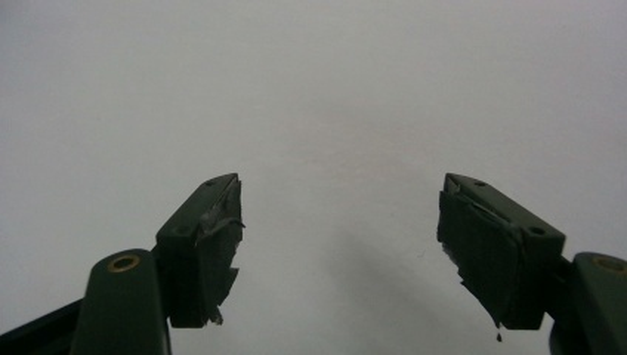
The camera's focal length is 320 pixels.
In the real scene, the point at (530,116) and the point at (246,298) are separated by 17.8 centimeters, point to point.
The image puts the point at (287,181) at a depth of 16.8 centimeters.
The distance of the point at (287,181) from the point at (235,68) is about 9.6 centimeters.
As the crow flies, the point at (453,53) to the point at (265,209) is 15.7 centimeters.
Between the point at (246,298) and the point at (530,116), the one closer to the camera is the point at (246,298).
